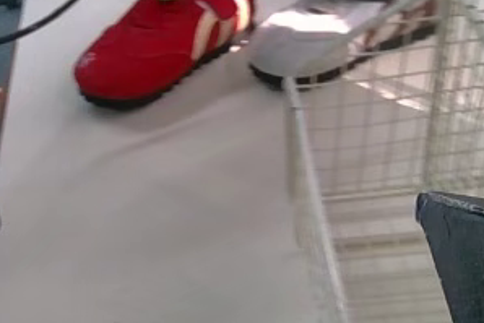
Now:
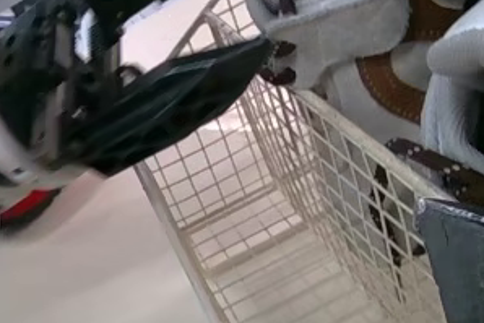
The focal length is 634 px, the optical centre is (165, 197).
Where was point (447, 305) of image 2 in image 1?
on the gripper
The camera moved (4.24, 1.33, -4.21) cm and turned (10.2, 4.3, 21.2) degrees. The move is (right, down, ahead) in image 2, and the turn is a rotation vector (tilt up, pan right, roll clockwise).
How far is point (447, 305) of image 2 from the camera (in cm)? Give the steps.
Same point in image 1: it moves with the camera, so can't triangulate
Depth by eye ≈ 9.4 cm
